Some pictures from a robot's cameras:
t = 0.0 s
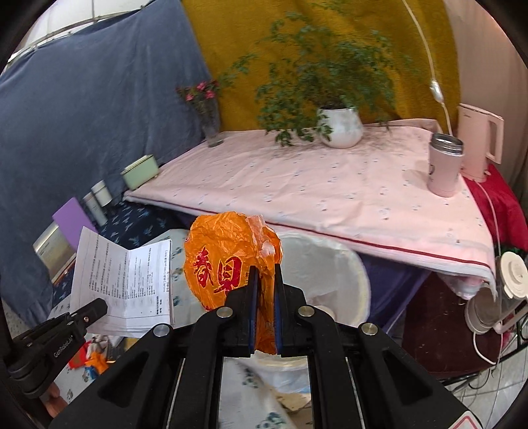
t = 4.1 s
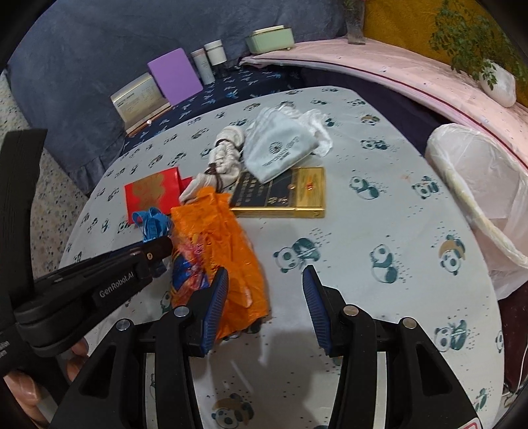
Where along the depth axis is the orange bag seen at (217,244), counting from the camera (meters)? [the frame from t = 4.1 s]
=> Roughly 0.165 metres.
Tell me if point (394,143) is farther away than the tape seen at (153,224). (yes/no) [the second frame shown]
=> Yes.
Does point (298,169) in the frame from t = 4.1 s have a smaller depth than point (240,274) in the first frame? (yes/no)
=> No.
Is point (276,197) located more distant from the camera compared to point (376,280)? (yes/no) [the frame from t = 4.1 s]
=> Yes.
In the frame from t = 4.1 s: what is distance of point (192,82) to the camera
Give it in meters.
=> Roughly 0.680 metres.
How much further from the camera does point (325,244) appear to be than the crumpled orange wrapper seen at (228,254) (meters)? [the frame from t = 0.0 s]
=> Roughly 0.193 metres.
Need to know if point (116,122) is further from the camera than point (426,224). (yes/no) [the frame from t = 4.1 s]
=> Yes.
